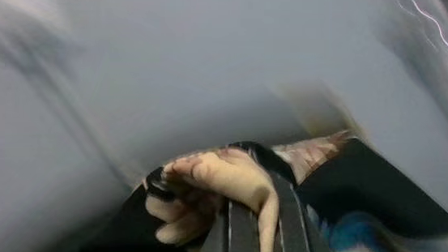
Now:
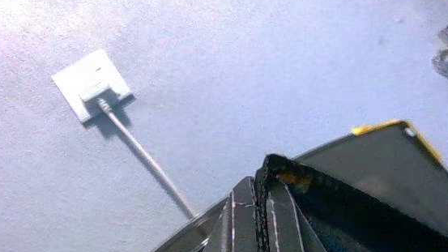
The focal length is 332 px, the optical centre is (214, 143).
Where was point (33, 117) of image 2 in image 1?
out of view
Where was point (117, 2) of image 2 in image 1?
out of view
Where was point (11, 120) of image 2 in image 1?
out of view
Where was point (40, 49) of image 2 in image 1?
out of view
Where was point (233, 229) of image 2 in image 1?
on the gripper
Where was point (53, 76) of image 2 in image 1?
out of view
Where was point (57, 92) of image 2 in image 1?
out of view
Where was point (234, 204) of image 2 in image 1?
on the gripper
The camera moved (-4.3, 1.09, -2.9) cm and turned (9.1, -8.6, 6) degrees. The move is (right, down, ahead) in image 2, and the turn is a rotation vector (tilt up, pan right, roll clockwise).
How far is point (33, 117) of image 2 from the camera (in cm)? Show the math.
In image 1: out of view, so can't triangulate
Depth ≈ 42.9 cm
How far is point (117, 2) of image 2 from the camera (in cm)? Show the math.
In image 1: out of view, so can't triangulate
Depth ≈ 48.8 cm
